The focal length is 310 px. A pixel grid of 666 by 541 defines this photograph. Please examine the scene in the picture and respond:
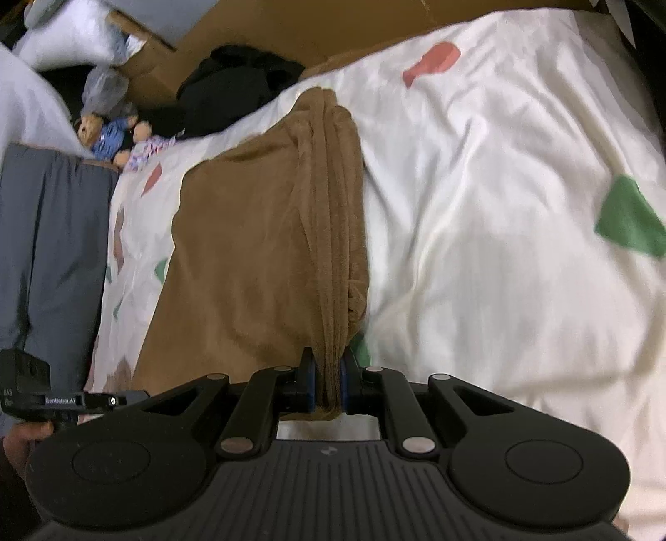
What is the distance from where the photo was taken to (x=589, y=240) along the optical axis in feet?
0.414

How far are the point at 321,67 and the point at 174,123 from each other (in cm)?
47.7

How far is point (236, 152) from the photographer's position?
0.978 ft

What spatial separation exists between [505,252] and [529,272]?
0.019 m

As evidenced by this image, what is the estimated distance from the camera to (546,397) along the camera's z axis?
0.111 metres

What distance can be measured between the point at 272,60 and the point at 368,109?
0.342 m

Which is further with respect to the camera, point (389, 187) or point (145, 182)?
point (145, 182)

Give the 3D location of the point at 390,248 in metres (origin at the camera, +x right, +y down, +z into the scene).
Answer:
(0.040, -0.024, 0.206)

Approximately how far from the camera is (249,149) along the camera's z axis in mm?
285

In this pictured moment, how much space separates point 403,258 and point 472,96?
5.97 inches

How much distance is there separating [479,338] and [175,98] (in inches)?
34.48

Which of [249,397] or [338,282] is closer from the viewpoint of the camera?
[249,397]

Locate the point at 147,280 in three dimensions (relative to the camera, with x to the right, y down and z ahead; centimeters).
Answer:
(-32.8, -0.4, 48.5)

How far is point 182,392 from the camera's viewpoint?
0.249ft

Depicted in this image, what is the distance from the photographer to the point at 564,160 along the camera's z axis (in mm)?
141

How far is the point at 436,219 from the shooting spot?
0.192 metres

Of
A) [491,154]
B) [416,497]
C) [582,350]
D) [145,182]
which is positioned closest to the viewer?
[416,497]

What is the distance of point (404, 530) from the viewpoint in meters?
0.034

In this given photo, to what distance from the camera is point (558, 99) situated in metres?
0.147

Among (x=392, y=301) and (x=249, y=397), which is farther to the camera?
(x=392, y=301)

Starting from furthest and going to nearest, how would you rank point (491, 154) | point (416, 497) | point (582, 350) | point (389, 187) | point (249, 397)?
point (389, 187), point (491, 154), point (582, 350), point (249, 397), point (416, 497)

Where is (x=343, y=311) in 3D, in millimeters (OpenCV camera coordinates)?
(6, 13, 140)

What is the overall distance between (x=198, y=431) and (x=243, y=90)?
0.563 m
